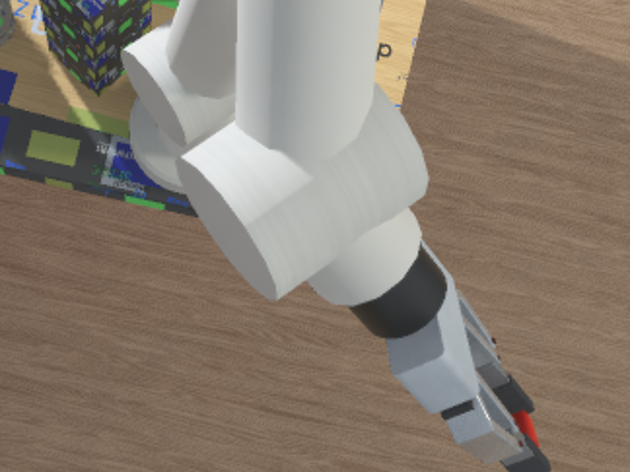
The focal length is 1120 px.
**Question:** Along the optical axis, what's the offset from the spot at pixel x=275, y=253 to the spot at pixel x=139, y=111? Measure in centimetres. Round it. Format: JSON
**Answer:** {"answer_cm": 48}

**Question:** distance camera the spot at pixel x=226, y=96
Measure in centimetres. Round it. Format: JSON
**Answer:** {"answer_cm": 85}

**Question:** Can you tell if the spot at pixel x=306, y=0 is more than 40 cm away from the camera? Format: JSON
**Answer:** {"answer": true}

**Question:** Which is the closer of the two, the spot at pixel x=109, y=67 or the spot at pixel x=385, y=236? Format: JSON
**Answer:** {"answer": "spot at pixel x=385, y=236"}

**Question:** From the spot at pixel x=275, y=253, how far is the spot at pixel x=385, y=236? Measure in centimetres. Round it. Format: JSON
**Answer:** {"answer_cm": 8}

**Question:** How far apart, point to point, are the spot at pixel x=315, y=337 and the spot at pixel x=306, y=0? Measure in centimetres. Round it. Format: JSON
**Answer:** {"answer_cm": 136}

**Question:** Give me the depth of the spot at pixel x=315, y=337. Measure in centimetres. Round it. Format: JSON
**Answer:** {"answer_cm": 184}

**Question:** Please estimate how far the spot at pixel x=109, y=67 lies from the spot at pixel x=226, y=96. Measure in centimetres. Round it. Format: JSON
**Answer:** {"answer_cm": 20}

